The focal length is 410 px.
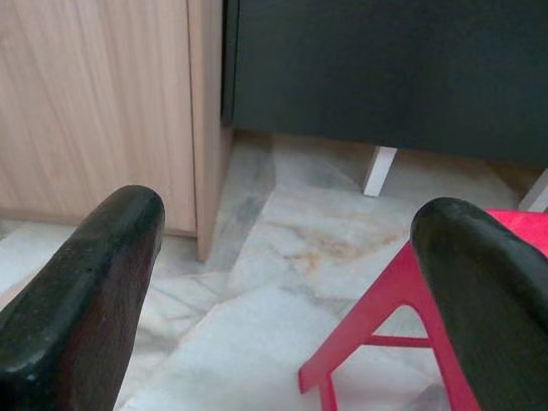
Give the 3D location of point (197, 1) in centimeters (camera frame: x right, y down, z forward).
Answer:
(-9.0, -24.1, 47.3)

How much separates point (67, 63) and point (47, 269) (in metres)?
0.57

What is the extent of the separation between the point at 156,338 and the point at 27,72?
0.47 meters

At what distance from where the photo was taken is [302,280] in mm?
843

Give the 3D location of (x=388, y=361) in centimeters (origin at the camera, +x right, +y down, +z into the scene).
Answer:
(20.4, 27.9, 73.9)

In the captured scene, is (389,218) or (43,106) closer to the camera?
(43,106)

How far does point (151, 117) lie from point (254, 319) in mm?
412

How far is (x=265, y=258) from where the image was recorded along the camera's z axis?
2.857 feet

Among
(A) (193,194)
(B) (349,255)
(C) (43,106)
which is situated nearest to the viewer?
(C) (43,106)

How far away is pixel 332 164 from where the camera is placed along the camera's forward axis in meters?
1.12

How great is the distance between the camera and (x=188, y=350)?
0.71m

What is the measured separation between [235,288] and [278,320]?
0.11 meters

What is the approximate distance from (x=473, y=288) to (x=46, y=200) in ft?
2.63

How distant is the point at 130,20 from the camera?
49.1 centimetres

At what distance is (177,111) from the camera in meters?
0.58

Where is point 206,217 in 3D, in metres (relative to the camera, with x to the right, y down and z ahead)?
(-0.129, 0.022, 0.767)

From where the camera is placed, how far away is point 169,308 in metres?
0.76

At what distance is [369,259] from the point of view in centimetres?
90.4

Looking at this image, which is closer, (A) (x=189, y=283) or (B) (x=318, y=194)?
(A) (x=189, y=283)

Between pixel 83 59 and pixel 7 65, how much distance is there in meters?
0.11

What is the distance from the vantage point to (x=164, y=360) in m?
0.69

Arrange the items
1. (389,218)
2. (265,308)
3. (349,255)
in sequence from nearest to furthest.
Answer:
(265,308)
(349,255)
(389,218)

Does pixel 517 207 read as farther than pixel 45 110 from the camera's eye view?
Yes
